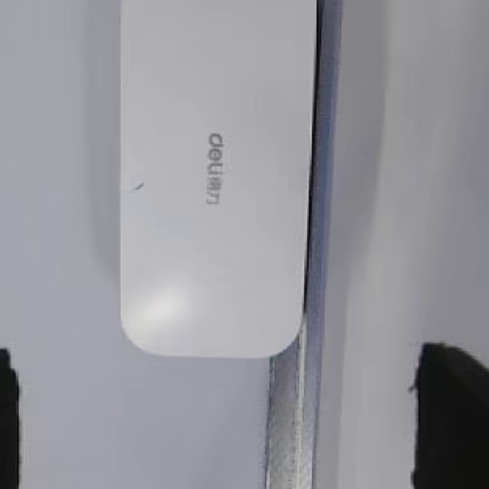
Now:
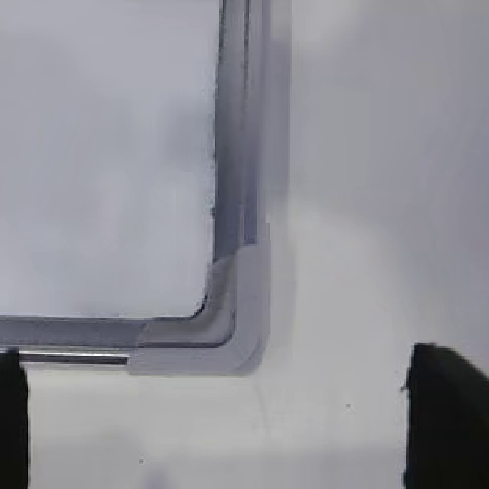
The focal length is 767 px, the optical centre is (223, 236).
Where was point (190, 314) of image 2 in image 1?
out of view
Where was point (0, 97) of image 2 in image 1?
[37, 452]
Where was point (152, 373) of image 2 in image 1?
out of view
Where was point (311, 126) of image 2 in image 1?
[358, 469]
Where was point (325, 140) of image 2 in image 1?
[371, 484]
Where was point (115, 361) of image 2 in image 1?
out of view
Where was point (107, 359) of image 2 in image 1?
out of view
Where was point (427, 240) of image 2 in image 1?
out of view
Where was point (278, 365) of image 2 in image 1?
out of view
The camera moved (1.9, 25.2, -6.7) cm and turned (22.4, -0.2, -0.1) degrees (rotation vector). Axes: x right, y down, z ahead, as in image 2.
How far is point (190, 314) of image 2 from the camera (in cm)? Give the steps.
Match in image 1: out of view, so can't triangulate
Depth by eye ≈ 28.9 cm
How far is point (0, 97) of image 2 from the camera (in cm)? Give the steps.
Match in image 1: (37, 452)
Lens distortion: small
Corrected for the turn = (37, 452) rotated by (-22.4, 0.2, 0.1) degrees = (-2, 837)
Shift in y = 837 − 97 = 740 px
Pixels from centre = 837 − 236 = 601 px
Depth = (focal length × move down − pixels from centre × move ahead) / shift = (767 × 25.2 − 601 × (-6.7)) / 740 = (19328.4 − (-4026.7)) / 740 = 23355.1 / 740 = 31.6 cm
